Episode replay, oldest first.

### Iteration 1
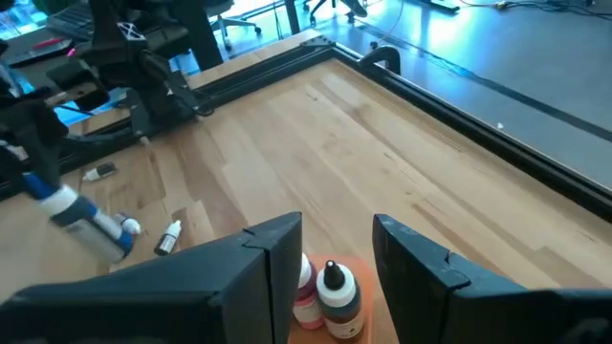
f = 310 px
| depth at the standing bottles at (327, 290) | 22 centimeters. |
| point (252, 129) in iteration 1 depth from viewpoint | 54 centimeters. |

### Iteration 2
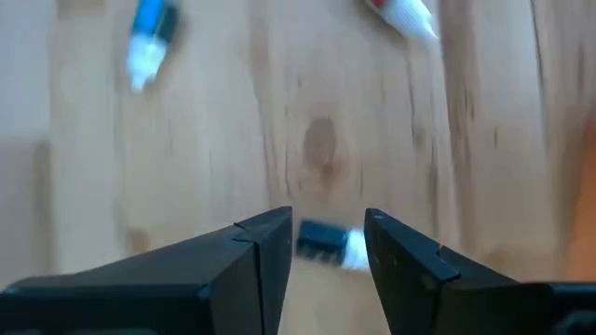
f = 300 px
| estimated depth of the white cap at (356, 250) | 15 centimeters. |

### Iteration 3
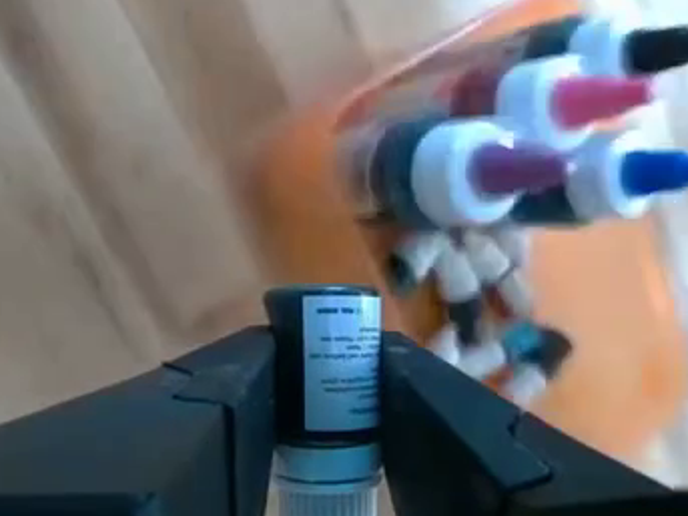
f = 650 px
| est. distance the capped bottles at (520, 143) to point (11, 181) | 15 centimeters. |
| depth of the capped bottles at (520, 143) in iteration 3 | 18 centimeters. |
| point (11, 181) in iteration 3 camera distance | 20 centimeters. |

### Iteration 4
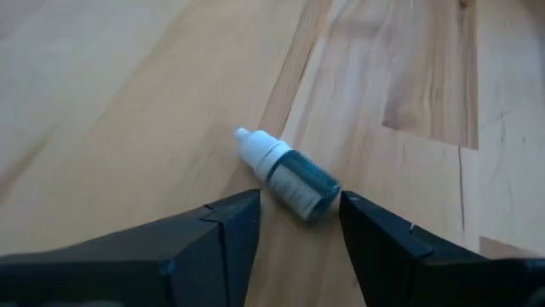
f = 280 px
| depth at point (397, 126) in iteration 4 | 13 centimeters. |
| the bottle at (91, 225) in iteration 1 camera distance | 30 centimeters. |
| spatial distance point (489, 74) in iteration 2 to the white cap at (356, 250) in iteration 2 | 11 centimeters. |
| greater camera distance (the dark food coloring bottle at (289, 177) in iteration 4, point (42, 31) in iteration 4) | Point (42, 31) in iteration 4. |
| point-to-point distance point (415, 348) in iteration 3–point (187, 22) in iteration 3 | 17 centimeters. |
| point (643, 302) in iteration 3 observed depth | 39 centimeters. |
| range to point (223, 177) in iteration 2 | 16 centimeters. |
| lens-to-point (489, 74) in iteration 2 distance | 15 centimeters. |
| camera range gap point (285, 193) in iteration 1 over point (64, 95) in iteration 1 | 12 centimeters. |
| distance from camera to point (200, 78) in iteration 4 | 14 centimeters. |
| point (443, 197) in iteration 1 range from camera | 37 centimeters. |
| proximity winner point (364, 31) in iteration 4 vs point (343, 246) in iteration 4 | Point (343, 246) in iteration 4. |
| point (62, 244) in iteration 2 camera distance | 17 centimeters. |
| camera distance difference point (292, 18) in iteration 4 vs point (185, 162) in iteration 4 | 4 centimeters. |
